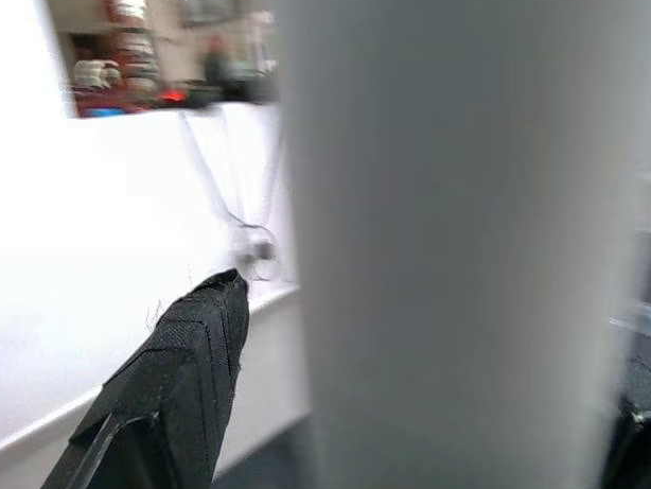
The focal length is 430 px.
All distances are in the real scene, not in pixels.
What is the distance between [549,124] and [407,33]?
0.015m

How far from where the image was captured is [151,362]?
0.225 ft

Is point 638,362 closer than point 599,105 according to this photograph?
No

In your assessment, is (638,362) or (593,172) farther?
(638,362)

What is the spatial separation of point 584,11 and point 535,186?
15 millimetres

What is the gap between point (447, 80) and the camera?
39 mm

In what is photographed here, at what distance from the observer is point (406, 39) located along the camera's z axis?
39mm

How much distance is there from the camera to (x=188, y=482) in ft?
0.226

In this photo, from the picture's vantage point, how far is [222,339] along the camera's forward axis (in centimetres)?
8.3

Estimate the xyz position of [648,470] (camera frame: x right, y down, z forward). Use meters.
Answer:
(0.050, 0.035, 0.066)

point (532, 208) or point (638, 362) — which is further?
point (638, 362)

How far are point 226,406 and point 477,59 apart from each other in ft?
0.236

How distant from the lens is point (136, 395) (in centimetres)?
6.2

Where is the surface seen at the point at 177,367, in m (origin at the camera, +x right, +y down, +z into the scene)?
(-0.023, 0.019, 0.066)

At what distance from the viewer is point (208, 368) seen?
0.244 feet

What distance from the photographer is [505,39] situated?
3.7cm

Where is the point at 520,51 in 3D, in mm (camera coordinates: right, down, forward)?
(17, -17, 37)

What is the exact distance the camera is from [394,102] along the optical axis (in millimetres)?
42

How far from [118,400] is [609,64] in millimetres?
72
